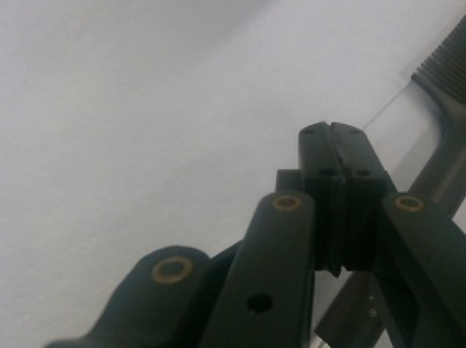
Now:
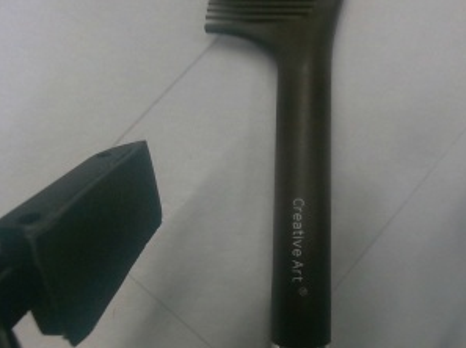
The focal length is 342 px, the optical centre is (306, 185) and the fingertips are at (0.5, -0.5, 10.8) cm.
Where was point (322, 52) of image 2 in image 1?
out of view
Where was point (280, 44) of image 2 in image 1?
[456, 121]
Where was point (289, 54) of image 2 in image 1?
[459, 131]
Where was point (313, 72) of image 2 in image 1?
out of view
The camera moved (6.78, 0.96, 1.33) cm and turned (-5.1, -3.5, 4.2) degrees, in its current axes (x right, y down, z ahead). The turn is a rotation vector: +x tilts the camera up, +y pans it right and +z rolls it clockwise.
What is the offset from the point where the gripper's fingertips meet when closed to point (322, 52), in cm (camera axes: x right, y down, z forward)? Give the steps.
Same point in image 1: out of view, so can't triangulate
Estimated depth ≈ 11.6 cm
Right of the camera = (x - centre x) · depth / focal length = (322 - 306) · 11.6 / 342 = 0.5 cm
Down from the camera = (y - centre y) · depth / focal length = (52 - 185) · 11.6 / 342 = -4.5 cm
From the fingertips = (right, down, depth) - fingertips = (0.5, -4.5, 11.6) - (0.5, -0.5, 10.8) = (0.0, -4.0, 0.8) cm
Between the fingers? no
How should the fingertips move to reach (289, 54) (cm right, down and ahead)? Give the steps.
Same point in image 1: (459, 131)
Lens distortion: small
With the camera's turn undone = (459, 131) rotated by (5.1, 3.5, -4.2) degrees = (482, 85)
Parallax in x = 482 - 289 = 193 px
Pixels from centre = 482 - 306 = 176 px
Depth = (focal length · move right - pixels from centre · move ahead) / parallax = (342 · 6.78 - 176 · 1.33) / 193 = (2318.76 - 234.08) / 193 = 2084.68 / 193 = 10.8 cm
Right of the camera = (x - centre x) · depth / focal length = (289 - 306) · 10.8 / 342 = -0.5 cm
Down from the camera = (y - centre y) · depth / focal length = (54 - 185) · 10.8 / 342 = -4.1 cm
From the fingertips = (right, down, depth) - fingertips = (-0.5, -4.1, 10.8) - (0.5, -0.5, 10.8) = (-1.0, -3.6, 0.0) cm
Between the fingers? no
